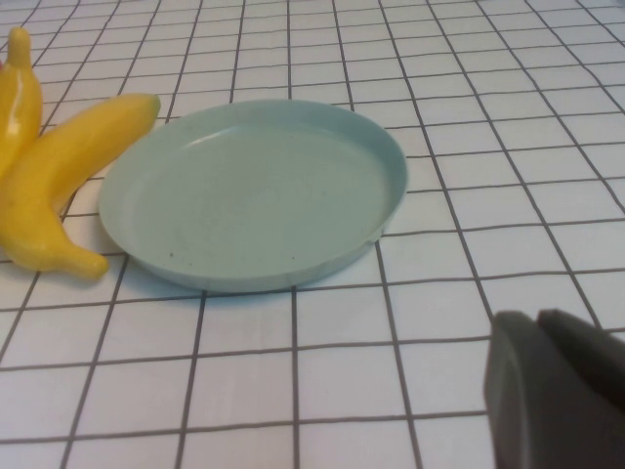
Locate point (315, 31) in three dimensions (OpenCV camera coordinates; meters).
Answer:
(0.011, -0.202, 0.570)

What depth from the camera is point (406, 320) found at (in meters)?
0.294

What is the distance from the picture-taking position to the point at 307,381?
0.880 feet

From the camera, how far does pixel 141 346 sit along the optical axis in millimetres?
285

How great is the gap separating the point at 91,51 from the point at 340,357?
41.0cm

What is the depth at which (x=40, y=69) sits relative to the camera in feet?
1.690

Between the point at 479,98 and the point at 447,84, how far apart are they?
0.031 metres

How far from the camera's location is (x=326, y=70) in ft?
1.663

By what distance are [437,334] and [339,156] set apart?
0.158 m

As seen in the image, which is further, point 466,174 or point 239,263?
point 466,174

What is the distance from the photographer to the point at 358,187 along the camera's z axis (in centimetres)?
37.3

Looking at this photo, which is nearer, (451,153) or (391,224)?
(391,224)

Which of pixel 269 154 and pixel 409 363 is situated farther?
pixel 269 154

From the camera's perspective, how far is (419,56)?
1.719ft

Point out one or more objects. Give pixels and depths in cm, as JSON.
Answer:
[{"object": "bananas", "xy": [60, 186], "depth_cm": 35.2}]

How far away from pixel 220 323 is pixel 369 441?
9.4 centimetres

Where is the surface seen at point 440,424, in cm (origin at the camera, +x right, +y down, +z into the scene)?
(5.8, 7.8, 25.1)

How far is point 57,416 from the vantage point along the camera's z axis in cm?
25.7
